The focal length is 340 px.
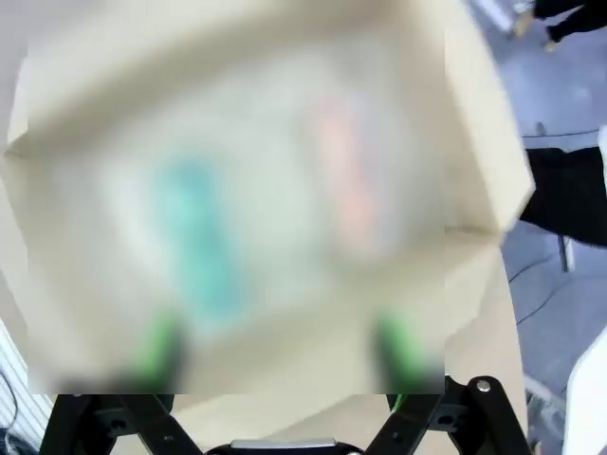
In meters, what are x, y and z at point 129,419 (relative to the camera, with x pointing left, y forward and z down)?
(0.050, 0.080, 0.053)

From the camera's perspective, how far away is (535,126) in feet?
4.861

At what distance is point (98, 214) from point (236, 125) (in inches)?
6.23

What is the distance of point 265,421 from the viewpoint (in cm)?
29.5

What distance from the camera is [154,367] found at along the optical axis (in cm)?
10.1

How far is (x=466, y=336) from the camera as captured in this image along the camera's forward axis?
39.5 centimetres

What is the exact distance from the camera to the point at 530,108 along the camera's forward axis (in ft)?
4.815

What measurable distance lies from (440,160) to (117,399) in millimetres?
319

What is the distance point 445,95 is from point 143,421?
303 mm

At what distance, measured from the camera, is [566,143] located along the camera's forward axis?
1549 mm

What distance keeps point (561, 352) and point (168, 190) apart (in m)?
2.380

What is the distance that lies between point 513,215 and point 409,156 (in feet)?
0.392

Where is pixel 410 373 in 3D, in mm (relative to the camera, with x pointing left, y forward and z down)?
(-34, 100, 44)

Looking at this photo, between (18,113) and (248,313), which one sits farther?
(248,313)

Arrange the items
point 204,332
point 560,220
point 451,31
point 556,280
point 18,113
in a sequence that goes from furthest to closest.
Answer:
1. point 556,280
2. point 560,220
3. point 204,332
4. point 451,31
5. point 18,113

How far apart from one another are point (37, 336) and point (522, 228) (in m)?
1.839

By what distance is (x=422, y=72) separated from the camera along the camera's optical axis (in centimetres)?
27.4

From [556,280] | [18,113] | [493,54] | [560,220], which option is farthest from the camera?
[556,280]

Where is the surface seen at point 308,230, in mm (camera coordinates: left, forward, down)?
(-5, 331, -3)

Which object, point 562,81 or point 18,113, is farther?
point 562,81

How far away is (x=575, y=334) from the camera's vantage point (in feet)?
5.557

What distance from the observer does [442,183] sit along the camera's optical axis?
324 millimetres

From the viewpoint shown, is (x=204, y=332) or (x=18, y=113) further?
(x=204, y=332)
